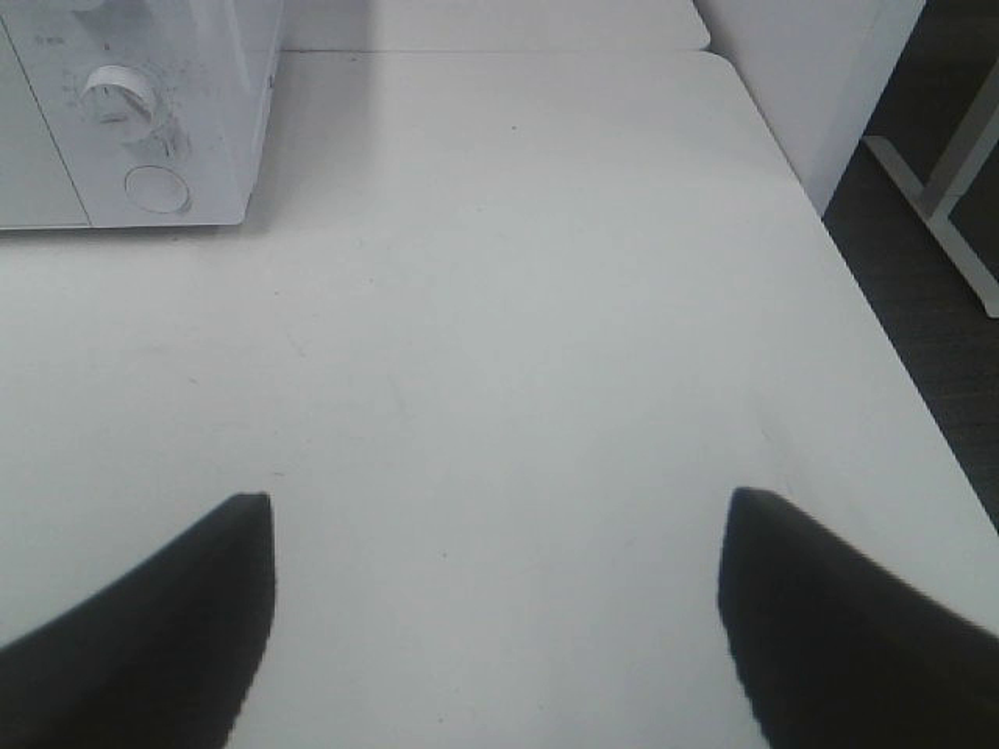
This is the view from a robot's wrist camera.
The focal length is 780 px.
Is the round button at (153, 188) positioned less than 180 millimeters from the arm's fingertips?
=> no
